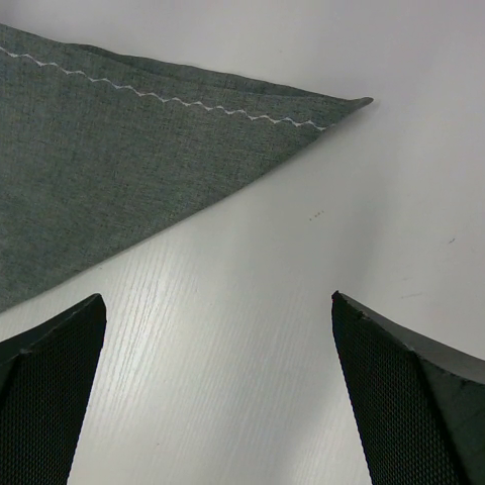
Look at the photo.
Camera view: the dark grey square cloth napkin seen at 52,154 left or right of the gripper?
left
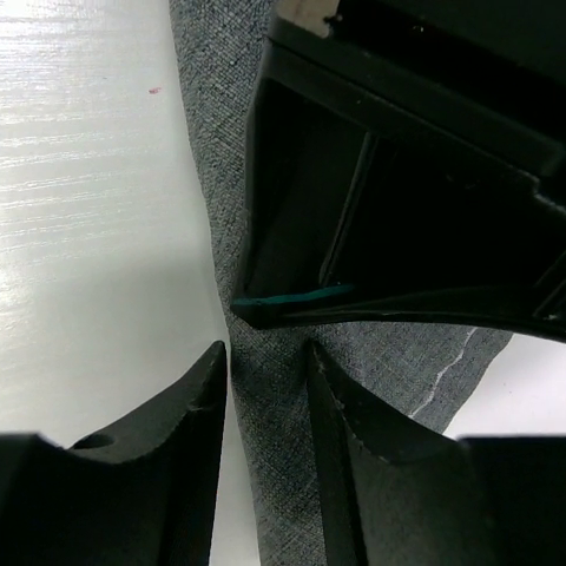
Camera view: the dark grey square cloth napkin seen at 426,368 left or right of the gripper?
right
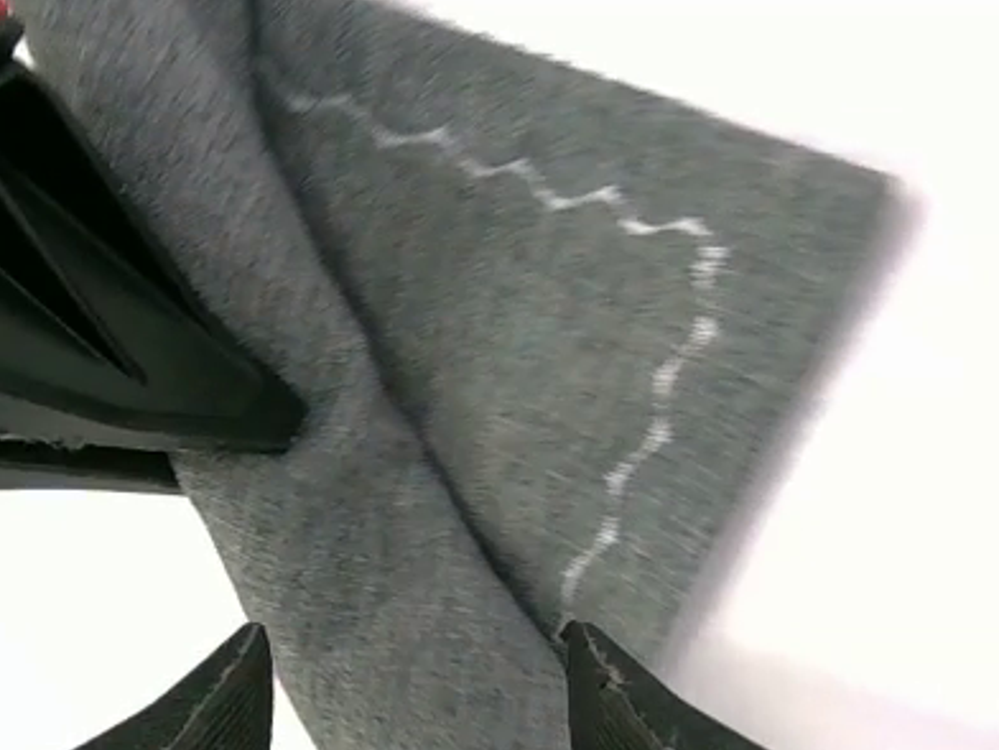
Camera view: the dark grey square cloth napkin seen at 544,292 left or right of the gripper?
right
